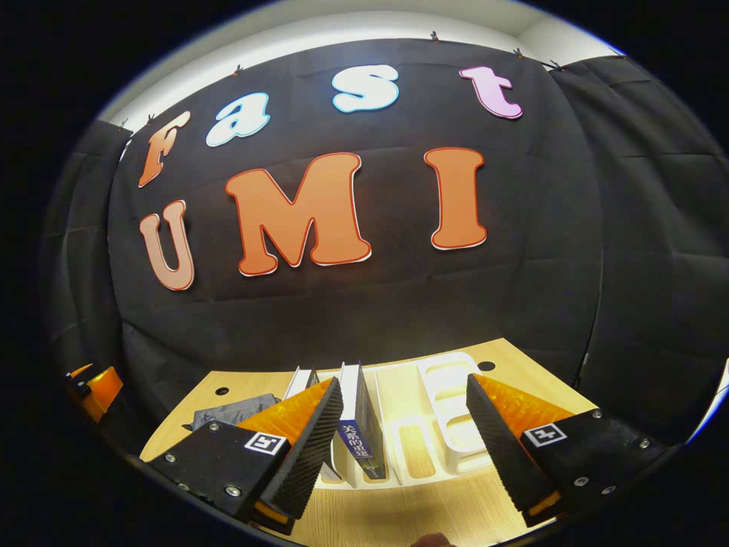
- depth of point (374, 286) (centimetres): 59.2
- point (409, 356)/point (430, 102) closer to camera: point (430, 102)
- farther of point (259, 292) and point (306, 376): point (259, 292)
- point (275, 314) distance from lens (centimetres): 62.2
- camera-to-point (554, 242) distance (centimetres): 53.1
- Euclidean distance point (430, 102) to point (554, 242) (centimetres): 55.4
